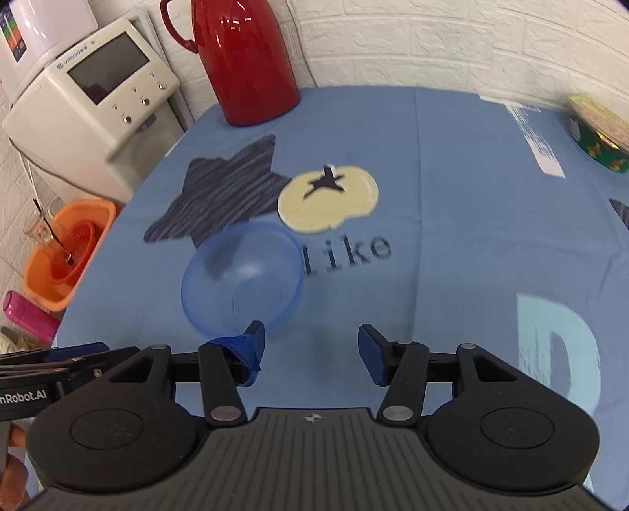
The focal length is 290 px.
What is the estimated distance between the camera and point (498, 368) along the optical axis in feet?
0.23

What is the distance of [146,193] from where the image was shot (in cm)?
39.1

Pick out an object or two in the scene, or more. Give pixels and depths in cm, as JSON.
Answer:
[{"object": "blue tablecloth", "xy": [452, 244], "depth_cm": 24.3}]

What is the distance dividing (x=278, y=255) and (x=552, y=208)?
30.0cm

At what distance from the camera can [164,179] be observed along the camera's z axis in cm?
39.8

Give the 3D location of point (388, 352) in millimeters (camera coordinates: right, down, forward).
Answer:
(26, 34, 98)

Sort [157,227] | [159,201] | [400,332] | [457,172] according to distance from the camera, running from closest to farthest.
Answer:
[400,332] < [457,172] < [157,227] < [159,201]

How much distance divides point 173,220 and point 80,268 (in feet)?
1.35

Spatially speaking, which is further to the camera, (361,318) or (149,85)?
(149,85)

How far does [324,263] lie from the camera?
0.26 m

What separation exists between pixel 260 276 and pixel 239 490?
23.2 cm

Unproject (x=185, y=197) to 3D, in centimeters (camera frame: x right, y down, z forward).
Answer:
(-17.0, -7.8, 35.7)

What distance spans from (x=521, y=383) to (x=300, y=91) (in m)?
0.54

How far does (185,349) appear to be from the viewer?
0.23 metres

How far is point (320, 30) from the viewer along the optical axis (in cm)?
38.1

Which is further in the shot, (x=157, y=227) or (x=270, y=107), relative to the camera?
(x=270, y=107)

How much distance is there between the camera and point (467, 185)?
279 mm

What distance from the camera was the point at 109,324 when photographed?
0.876ft
